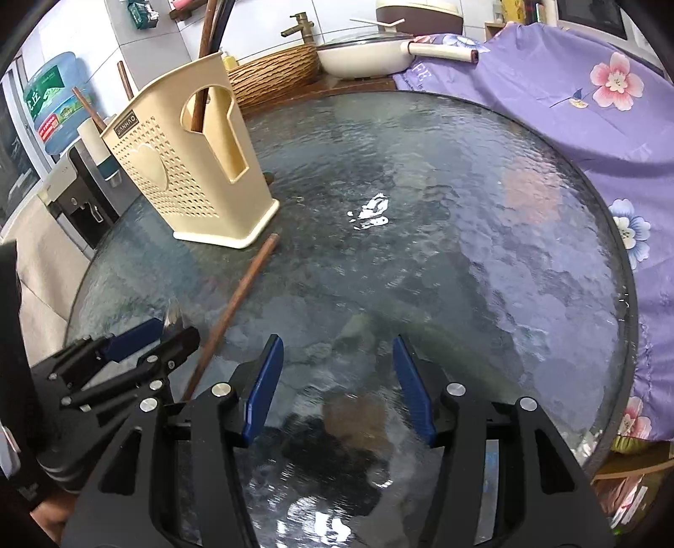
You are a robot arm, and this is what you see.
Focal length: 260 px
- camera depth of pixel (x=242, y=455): 4 inches
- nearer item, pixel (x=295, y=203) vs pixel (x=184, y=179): pixel (x=184, y=179)
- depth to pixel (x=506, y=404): 3 inches
